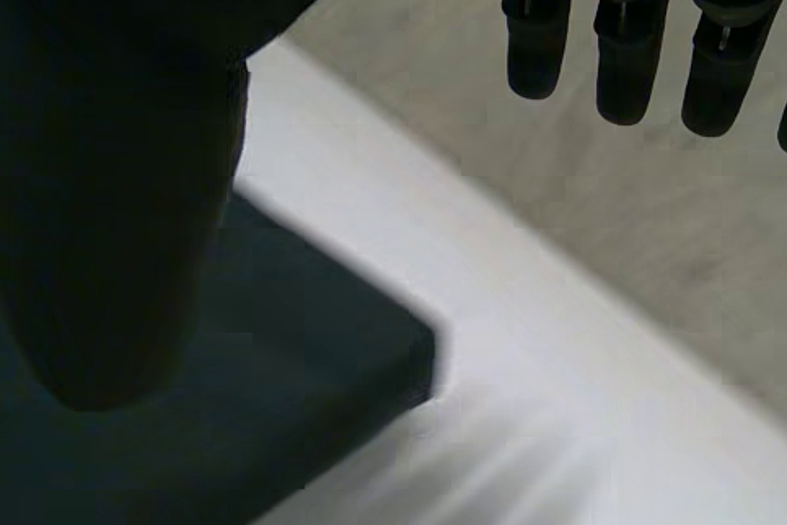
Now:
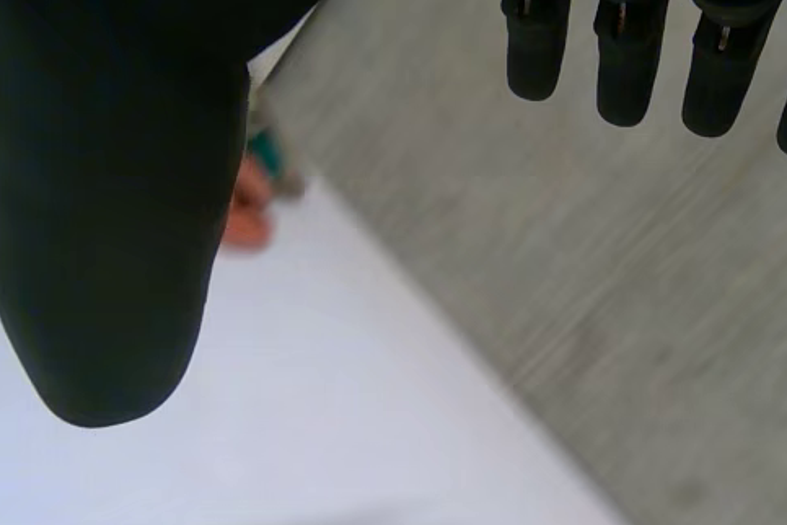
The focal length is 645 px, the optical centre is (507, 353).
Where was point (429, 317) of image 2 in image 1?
[409, 147]
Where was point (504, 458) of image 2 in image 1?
[512, 270]
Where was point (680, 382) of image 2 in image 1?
[675, 159]
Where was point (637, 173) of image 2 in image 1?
out of view
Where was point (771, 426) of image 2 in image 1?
[773, 184]
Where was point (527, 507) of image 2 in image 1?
[542, 310]
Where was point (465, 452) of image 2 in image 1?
[471, 270]
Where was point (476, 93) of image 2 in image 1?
out of view
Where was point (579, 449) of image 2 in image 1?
[585, 249]
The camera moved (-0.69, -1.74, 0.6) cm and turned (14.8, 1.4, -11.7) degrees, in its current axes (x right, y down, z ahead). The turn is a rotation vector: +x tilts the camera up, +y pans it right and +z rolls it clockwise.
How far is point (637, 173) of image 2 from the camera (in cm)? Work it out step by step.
Same point in image 1: out of view, so can't triangulate
Depth ≈ 67.0 cm
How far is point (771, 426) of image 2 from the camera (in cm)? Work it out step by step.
Same point in image 1: (773, 184)
Lens distortion: small
Without the rotation = (773, 184) rotated by (-14.8, -1.4, 11.7) degrees = (760, 407)
Parallax in y = 407 − 426 = -19 px
Pixels from centre = 407 − 353 = 54 px
Depth = (focal length × move down − pixels from centre × move ahead) / parallax = (645 × (-1.74) − 54 × 0.6) / (-19) = (-1122.3 − 32.4) / (-19) = -1154.7 / (-19) = 60.8 cm
